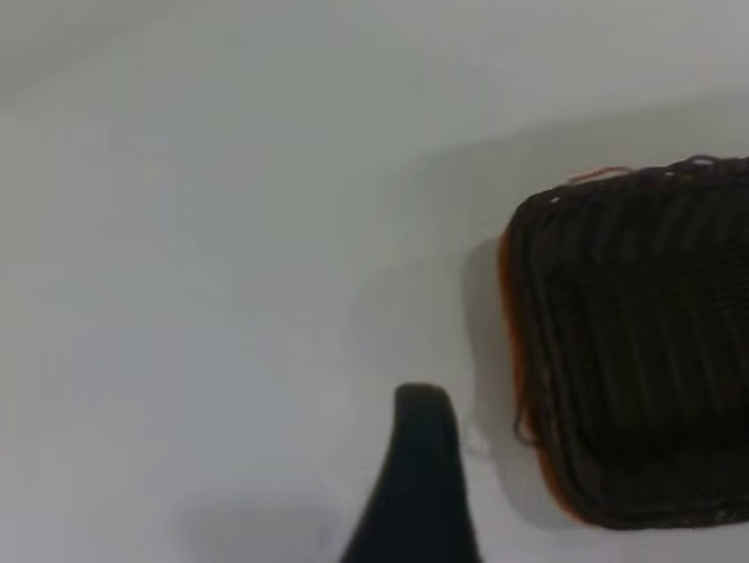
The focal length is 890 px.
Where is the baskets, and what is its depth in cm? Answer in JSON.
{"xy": [668, 330], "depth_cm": 58.1}
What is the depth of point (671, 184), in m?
0.534
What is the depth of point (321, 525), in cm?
58.5
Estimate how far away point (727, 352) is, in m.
0.576
